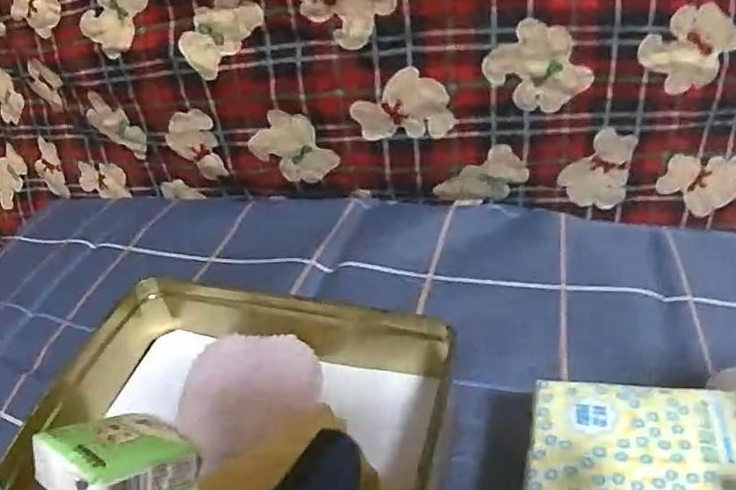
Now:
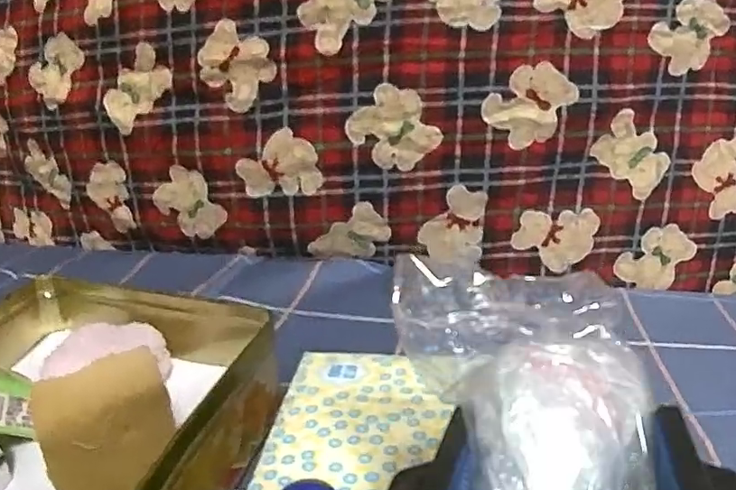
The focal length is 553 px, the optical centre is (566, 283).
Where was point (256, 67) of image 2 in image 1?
out of view
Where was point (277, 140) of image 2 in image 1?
[400, 80]
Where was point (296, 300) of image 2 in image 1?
[434, 260]
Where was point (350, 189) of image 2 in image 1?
[486, 131]
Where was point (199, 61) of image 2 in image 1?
out of view
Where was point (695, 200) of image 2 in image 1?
out of view
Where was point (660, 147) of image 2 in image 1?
out of view
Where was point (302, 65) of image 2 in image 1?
out of view
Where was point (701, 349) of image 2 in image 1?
out of view
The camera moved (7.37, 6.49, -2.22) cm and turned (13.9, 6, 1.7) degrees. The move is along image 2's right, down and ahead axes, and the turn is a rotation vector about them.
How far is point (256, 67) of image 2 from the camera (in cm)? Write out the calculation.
In image 1: out of view, so can't triangulate
Estimated depth ≈ 36.2 cm
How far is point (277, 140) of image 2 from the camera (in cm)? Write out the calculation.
In image 1: (400, 80)
Lens distortion: too large to triangulate
Estimated depth ≈ 39.0 cm
